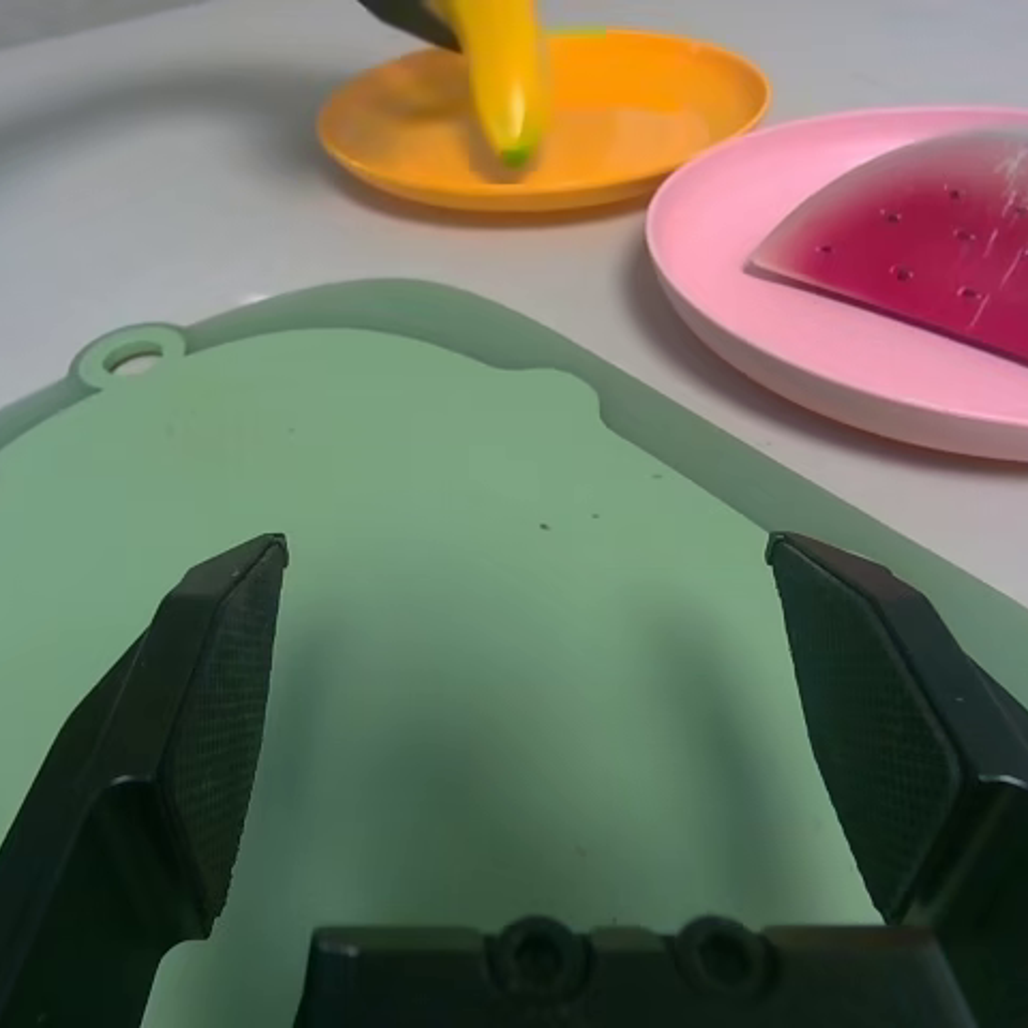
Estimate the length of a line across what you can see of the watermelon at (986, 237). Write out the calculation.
Physical size ≈ 6.6 cm
Opposite edges: (951, 337), (1025, 130)
Size in pixels = √((1025 - 951)² + (337 - 130)²) = 220 px
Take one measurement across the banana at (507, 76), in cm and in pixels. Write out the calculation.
Physical size ≈ 3.2 cm
Opposite edges: (469, 89), (546, 63)
Size in pixels = √((546 - 469)² + (89 - 63)²) = 81 px
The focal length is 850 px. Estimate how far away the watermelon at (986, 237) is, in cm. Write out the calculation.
Depth = focal length × physical size / size in pixels = 850 × 6.6 / 220 = 25.5 cm
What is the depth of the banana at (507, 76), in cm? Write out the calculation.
Depth = focal length × physical size / size in pixels = 850 × 3.2 / 81 = 33.6 cm
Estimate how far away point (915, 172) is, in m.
0.260
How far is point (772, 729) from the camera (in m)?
0.170
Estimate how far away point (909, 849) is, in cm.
8.3
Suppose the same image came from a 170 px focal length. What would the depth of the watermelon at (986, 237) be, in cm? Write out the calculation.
Depth = focal length × physical size / size in pixels = 170 × 6.6 / 220 = 5.1 cm
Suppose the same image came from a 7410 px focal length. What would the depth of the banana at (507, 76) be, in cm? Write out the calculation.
Depth = focal length × physical size / size in pixels = 7410 × 3.2 / 81 = 292.7 cm
